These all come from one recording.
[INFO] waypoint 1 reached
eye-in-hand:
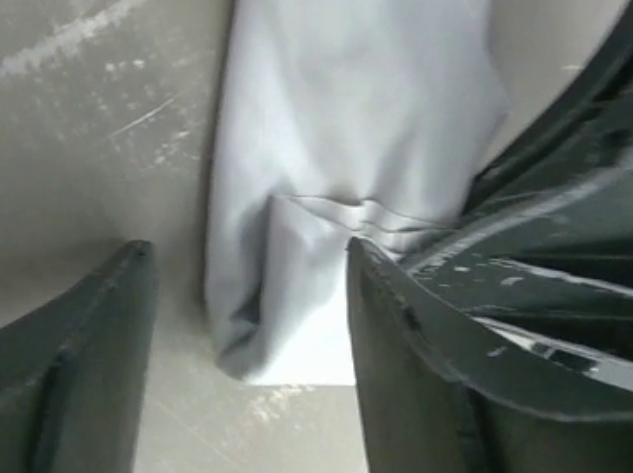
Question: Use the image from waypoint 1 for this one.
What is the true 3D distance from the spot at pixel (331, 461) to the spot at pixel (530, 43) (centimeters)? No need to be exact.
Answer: Estimated: 15 cm.

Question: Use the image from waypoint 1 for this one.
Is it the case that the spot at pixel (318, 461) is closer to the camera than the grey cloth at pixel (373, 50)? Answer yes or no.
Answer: No.

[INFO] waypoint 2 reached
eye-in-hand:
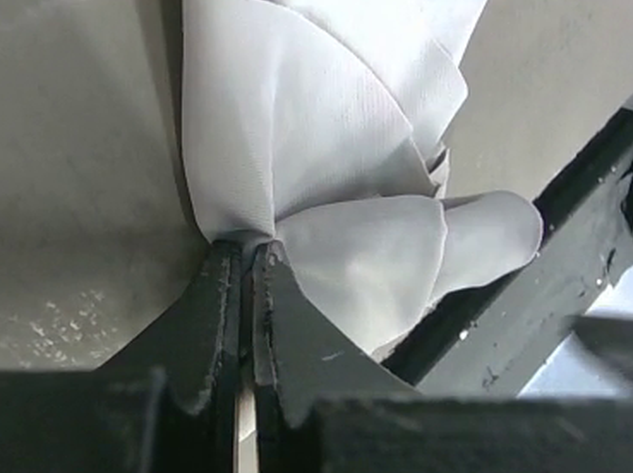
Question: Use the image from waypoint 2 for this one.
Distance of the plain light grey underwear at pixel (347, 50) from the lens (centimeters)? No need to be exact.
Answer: Close to 13 cm.

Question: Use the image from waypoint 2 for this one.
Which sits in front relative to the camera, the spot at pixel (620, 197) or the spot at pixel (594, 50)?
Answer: The spot at pixel (594, 50) sits closer.

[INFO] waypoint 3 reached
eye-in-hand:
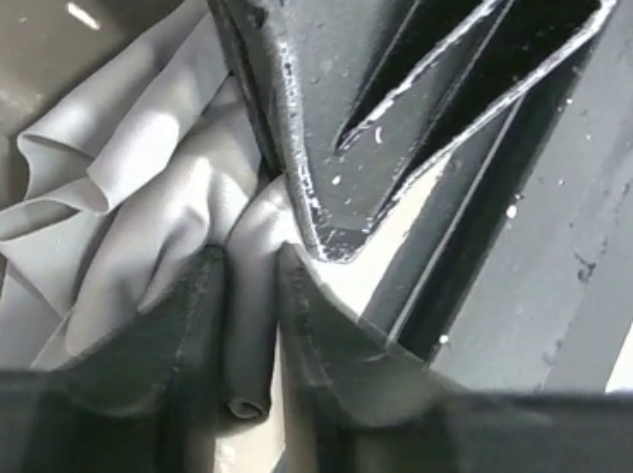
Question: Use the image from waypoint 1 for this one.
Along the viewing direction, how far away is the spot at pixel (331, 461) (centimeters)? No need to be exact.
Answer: About 21 cm from the camera.

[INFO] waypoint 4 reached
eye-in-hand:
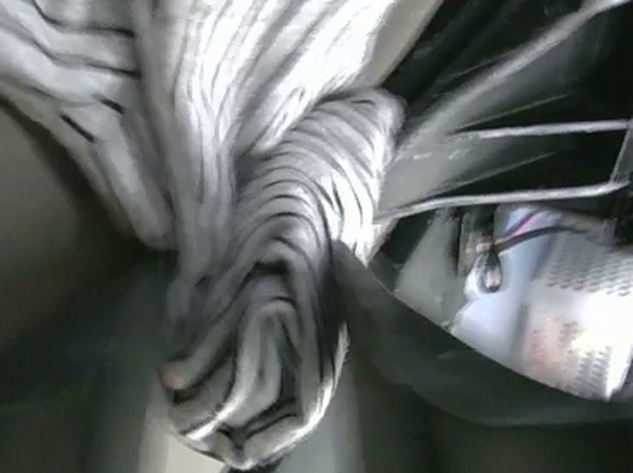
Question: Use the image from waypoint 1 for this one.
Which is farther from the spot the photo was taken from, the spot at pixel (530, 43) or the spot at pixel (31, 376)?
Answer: The spot at pixel (530, 43), I'd say.

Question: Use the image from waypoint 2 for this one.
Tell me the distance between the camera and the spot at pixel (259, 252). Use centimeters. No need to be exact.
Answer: 14 cm or so.

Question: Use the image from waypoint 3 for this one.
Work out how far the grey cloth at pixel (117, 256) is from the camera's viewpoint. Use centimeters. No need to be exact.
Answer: The depth is 13 cm.

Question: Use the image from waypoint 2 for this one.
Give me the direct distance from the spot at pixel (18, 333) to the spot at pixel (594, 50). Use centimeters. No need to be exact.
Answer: 22 cm

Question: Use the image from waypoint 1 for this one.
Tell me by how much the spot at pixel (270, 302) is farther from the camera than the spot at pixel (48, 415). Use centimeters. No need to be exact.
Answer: Close to 9 cm.

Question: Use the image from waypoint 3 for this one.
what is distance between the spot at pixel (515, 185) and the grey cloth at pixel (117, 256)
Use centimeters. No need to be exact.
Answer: approx 17 cm

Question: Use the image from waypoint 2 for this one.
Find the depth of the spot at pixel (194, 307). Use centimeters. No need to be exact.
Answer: That's 10 cm.

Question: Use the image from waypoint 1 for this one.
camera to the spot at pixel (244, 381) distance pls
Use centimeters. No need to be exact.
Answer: It's roughly 17 cm from the lens.

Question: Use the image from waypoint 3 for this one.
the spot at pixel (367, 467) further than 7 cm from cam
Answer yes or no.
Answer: No.

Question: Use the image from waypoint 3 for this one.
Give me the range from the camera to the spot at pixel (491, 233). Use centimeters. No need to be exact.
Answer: The spot at pixel (491, 233) sits about 25 cm away.

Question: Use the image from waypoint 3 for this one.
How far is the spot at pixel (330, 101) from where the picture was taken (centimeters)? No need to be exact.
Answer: About 12 cm from the camera.

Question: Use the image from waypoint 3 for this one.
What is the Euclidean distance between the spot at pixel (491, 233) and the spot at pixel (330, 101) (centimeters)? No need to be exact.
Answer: Close to 14 cm.

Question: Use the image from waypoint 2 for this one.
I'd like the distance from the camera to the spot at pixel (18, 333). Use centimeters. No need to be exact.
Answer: About 12 cm from the camera.

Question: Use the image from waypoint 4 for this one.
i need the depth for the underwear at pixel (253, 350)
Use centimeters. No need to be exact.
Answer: Estimated at 12 cm.

